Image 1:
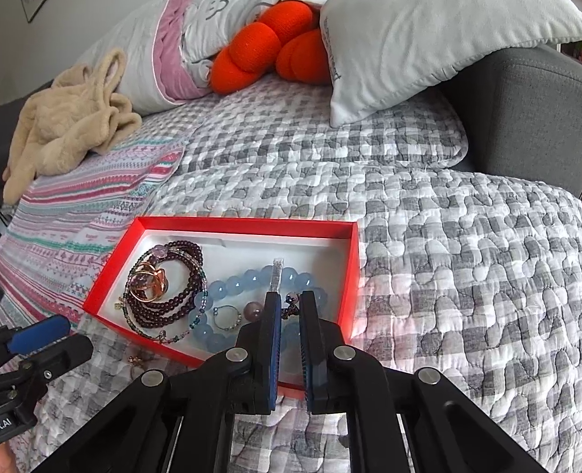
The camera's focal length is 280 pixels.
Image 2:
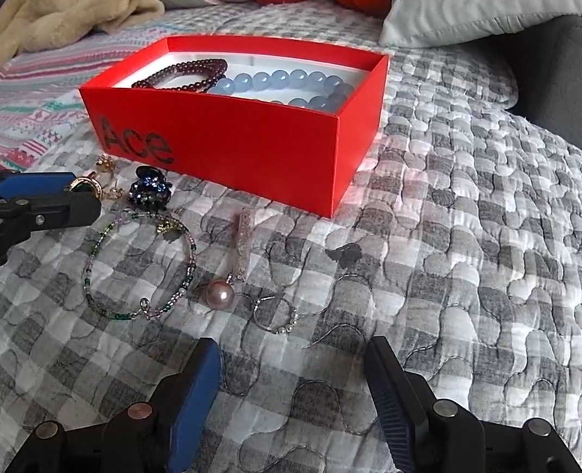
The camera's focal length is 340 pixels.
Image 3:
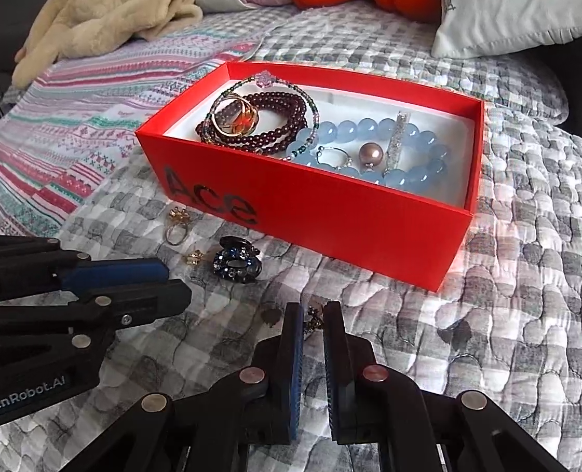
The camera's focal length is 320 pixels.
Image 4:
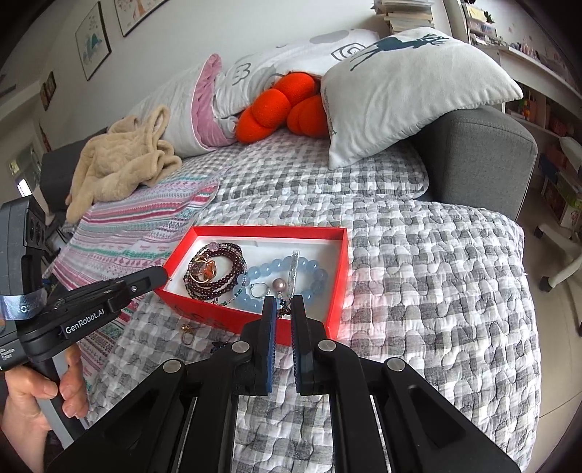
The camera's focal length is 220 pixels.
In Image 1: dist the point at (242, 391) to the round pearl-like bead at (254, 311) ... 7.4 centimetres
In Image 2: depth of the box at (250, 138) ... 15.0 centimetres
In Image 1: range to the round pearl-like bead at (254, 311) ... 14.4 centimetres
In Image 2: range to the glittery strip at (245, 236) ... 16.0 centimetres
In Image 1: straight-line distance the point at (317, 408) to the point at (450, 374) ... 11.2 centimetres
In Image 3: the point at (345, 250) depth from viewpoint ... 15.3 centimetres
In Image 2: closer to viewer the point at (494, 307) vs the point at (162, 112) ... the point at (494, 307)
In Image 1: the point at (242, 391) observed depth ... 7.0 centimetres
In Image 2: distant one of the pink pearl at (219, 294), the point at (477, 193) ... the point at (477, 193)
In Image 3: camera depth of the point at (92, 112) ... 47.0 centimetres
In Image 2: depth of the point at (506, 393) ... 10.4 centimetres
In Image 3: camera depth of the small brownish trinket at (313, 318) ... 14.2 centimetres
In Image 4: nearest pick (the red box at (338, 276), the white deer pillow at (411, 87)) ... the red box
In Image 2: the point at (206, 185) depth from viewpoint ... 18.7 centimetres
